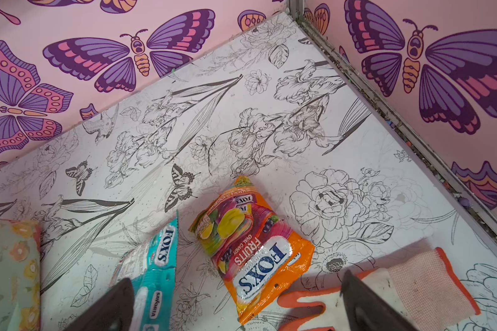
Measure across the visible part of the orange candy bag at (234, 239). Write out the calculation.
Actual size: about 15.6 cm
Edge pixels: (206, 208), (283, 291)
Size in pixels = sqrt((283 - 206)^2 + (291 - 208)^2) = 113 px
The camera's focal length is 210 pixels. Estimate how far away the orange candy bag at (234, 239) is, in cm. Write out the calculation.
Distance from the camera = focal length * actual size / size in pixels = 210 * 15.6 / 113 = 29.0 cm
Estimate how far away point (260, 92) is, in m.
0.44
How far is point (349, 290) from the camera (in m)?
0.09
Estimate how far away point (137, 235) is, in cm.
38.8
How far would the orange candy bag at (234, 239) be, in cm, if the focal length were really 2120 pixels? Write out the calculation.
Distance from the camera = focal length * actual size / size in pixels = 2120 * 15.6 / 113 = 292.7 cm
